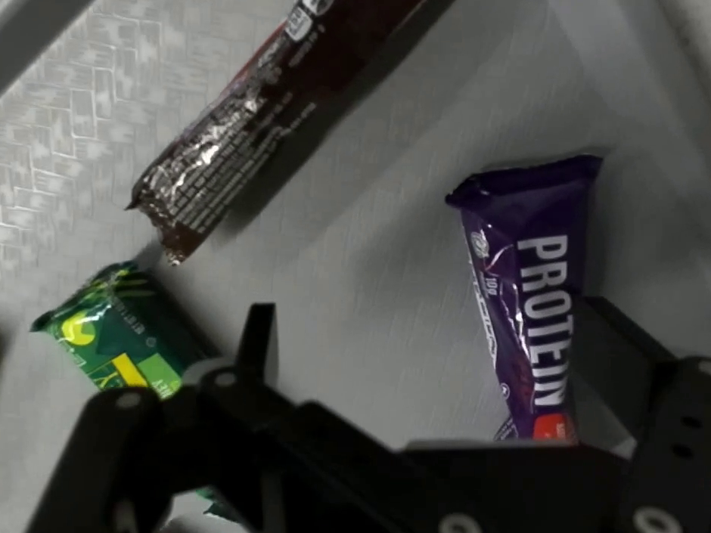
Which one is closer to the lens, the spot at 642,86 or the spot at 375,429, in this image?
the spot at 642,86

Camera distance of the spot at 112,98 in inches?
7.5 inches

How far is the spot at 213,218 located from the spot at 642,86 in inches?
5.4 inches

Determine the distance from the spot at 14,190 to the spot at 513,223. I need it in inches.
7.4 inches

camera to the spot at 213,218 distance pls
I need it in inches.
7.1 inches

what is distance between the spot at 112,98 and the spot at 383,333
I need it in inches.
5.3 inches

